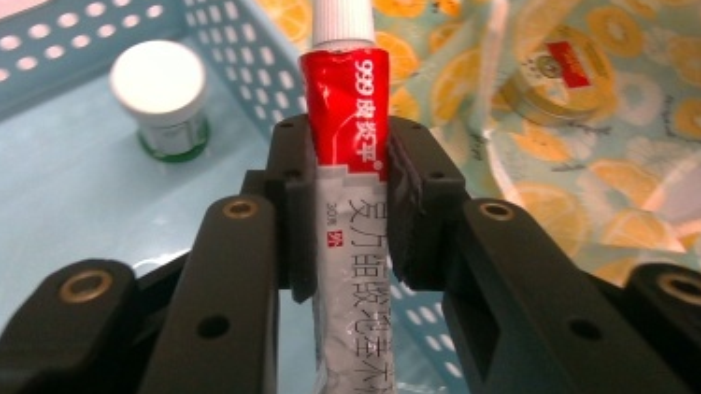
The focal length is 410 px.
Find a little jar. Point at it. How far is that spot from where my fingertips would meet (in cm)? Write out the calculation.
Where the fingertips would meet: pixel (337, 170), depth ≈ 10.8 cm
Little jar: pixel (157, 73), depth ≈ 18.4 cm
Ahead = object depth - fingertip depth = 18.4 - 10.8 = 7.6 cm
Right of the fingertips ≈ -7.8 cm
Down from the fingertips ≈ -4.8 cm
Straight-line distance = √(ahead² + right² + down²) = √(7.6² + (-7.8)² + (-4.8)²) = 11.9 cm
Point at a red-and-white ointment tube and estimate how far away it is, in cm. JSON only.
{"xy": [344, 64], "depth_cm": 9.2}
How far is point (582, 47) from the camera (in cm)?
27.3
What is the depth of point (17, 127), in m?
0.22
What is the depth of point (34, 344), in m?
0.05
